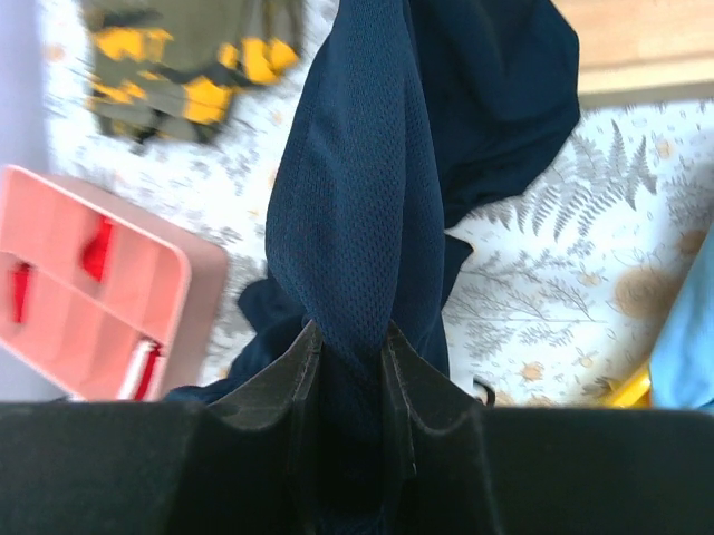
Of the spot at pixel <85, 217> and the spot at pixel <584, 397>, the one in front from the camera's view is the spot at pixel <584, 397>.
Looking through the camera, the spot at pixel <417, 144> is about 15.1 centimetres away.
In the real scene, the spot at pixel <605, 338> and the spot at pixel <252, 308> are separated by 35.9 centimetres, point to point.
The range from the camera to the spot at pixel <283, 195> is 14.1 centimetres.
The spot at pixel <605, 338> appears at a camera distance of 39.2 centimetres.
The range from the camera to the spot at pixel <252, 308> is 49.8 centimetres.
